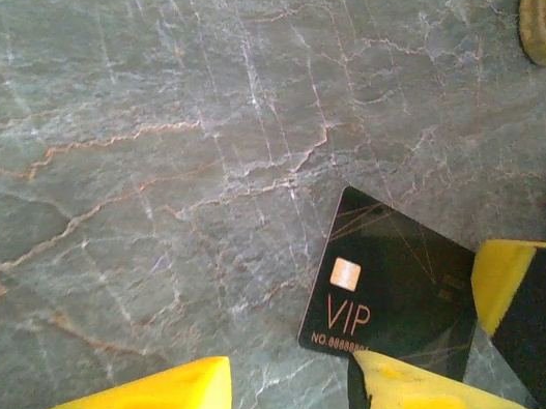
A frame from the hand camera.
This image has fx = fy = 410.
If the end effector travels 12 cm straight along where it's pointed, does it stop short of the black VIP credit card? Answer: no
Should the TCP slide left or right to align with the black VIP credit card? Answer: right
